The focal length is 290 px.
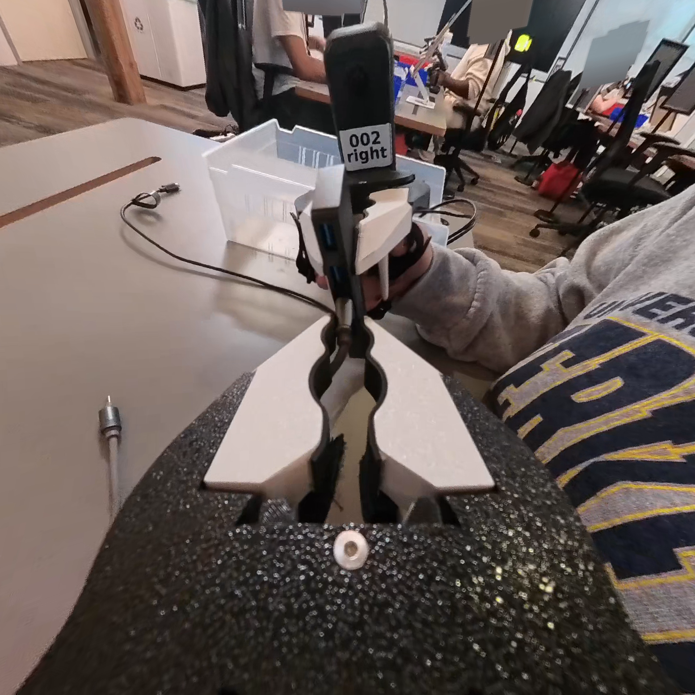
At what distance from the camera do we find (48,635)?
0.480 feet

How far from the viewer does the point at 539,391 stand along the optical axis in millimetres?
236

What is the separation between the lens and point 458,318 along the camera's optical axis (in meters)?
0.302

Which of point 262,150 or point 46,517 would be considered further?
point 262,150

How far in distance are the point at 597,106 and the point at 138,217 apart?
4731 mm

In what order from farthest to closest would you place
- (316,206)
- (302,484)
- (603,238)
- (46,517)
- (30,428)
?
(603,238) > (30,428) > (46,517) > (316,206) > (302,484)

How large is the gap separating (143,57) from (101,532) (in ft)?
16.309

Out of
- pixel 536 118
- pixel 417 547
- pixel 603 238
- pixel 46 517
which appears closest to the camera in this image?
pixel 417 547

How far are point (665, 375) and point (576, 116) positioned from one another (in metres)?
4.695

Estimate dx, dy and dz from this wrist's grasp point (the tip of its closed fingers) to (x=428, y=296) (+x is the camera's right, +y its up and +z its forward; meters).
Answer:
(0.078, 0.035, 0.133)

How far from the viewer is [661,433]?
15.6 centimetres

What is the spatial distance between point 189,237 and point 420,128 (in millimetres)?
1473

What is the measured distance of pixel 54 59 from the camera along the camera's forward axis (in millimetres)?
3154

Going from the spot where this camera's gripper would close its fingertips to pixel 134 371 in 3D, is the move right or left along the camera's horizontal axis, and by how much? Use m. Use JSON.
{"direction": "left", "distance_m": 0.181}

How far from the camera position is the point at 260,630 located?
0.041 meters

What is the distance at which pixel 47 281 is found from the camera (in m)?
0.292

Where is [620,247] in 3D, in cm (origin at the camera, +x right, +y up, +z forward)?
(26.3, 9.6, 28.1)

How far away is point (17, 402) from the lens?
0.214 meters

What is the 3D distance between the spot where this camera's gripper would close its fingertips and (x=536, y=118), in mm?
4705

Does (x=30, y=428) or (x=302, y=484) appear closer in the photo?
(x=302, y=484)

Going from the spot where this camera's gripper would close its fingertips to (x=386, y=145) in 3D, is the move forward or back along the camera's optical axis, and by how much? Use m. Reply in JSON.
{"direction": "forward", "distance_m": 0.073}

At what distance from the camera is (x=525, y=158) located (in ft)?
13.294

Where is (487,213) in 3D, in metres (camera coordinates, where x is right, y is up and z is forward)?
(1.256, 1.204, 2.625)

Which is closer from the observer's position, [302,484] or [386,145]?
[302,484]

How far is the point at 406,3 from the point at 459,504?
23.673 feet

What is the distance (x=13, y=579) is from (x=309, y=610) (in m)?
0.224

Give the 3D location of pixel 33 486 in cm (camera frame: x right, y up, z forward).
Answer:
(-19.8, -8.8, 18.4)
